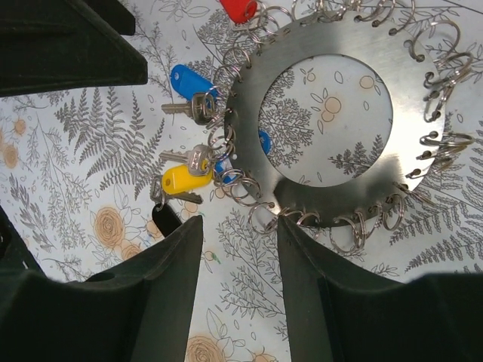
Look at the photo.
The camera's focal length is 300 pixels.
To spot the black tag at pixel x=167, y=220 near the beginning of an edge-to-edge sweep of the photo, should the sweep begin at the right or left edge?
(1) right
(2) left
(2)
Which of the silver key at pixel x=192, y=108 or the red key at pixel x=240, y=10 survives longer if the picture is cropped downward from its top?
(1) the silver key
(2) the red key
(1)
